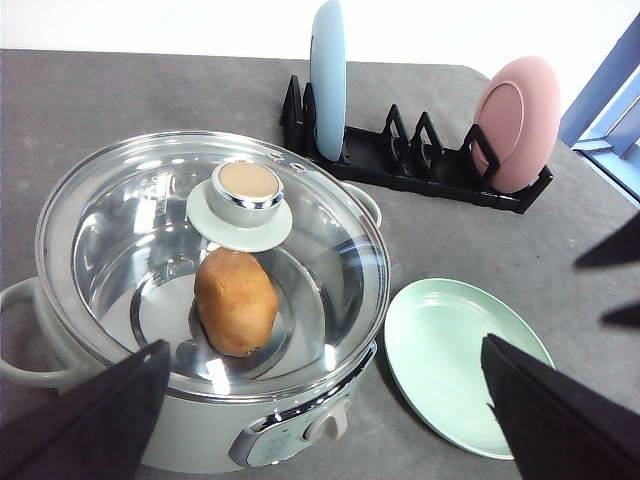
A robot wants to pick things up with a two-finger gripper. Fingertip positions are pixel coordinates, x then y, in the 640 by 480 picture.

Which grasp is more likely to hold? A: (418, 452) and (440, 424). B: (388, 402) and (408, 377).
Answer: B

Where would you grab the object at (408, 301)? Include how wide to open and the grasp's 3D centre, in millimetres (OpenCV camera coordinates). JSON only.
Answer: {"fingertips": [[382, 409], [414, 359]], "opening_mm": 72, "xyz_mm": [66, 143, 453]}

